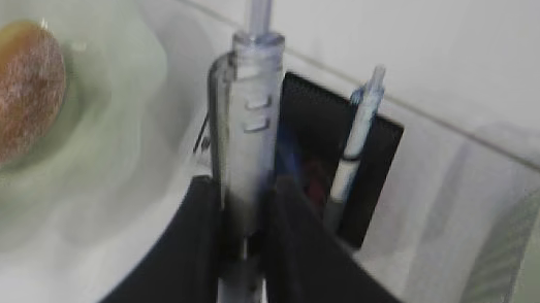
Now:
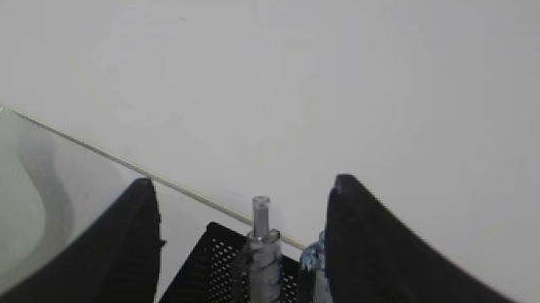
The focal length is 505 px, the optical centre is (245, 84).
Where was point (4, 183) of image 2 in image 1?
[128, 32]
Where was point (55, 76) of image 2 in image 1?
out of view
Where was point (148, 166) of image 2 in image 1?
[215, 12]
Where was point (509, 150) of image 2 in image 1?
out of view
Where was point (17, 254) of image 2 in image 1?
[152, 81]
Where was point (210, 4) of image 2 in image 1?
out of view
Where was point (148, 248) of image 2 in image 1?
on the gripper
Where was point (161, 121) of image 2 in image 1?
out of view
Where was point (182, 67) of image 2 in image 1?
out of view
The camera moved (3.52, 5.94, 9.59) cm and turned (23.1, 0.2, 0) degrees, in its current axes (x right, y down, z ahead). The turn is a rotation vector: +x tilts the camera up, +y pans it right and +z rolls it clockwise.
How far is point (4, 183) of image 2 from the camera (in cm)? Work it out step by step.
Match in image 1: (128, 32)
Lens distortion: small
With the camera's turn undone = (128, 32) rotated by (-23.1, -0.2, 0) degrees = (121, 241)
Parallax in x = 121 - 4 = 117 px
Pixels from centre = 121 - 245 = -124 px
Depth = (focal length * move right - pixels from centre * move ahead) / parallax = (505 * 3.52 - (-124) * 9.59) / 117 = (1777.6 - (-1189.16)) / 117 = 2966.76 / 117 = 25.4 cm
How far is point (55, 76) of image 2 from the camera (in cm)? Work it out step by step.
Match in image 1: out of view, so can't triangulate
Estimated depth ≈ 38.5 cm
